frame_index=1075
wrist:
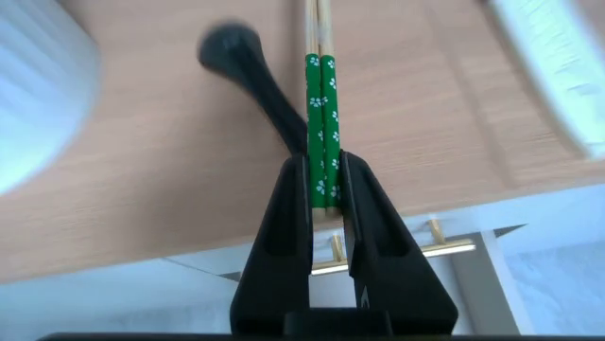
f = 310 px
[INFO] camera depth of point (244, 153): 0.205 m.
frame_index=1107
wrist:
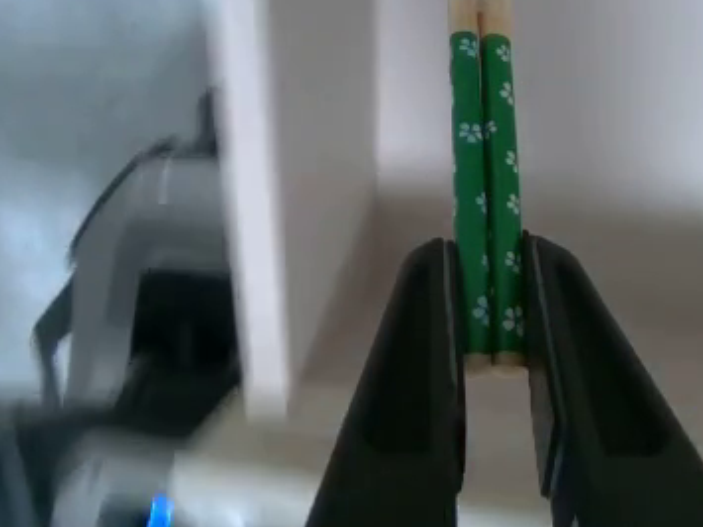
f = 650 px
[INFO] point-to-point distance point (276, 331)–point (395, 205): 0.173 m.
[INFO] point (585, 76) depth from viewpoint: 0.311 m.
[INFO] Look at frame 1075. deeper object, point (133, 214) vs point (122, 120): Point (122, 120).
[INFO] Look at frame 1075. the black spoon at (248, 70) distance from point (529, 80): 0.188 m.
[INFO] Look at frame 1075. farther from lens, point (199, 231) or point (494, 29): Point (494, 29).
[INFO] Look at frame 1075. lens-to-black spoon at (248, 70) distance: 0.203 m.
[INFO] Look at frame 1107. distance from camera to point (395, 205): 0.372 m.
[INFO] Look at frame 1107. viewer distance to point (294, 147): 0.214 m.
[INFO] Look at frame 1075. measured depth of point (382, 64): 0.225 m.
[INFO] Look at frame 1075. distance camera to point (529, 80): 0.204 m.
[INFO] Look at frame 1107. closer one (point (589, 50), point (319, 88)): Point (319, 88).
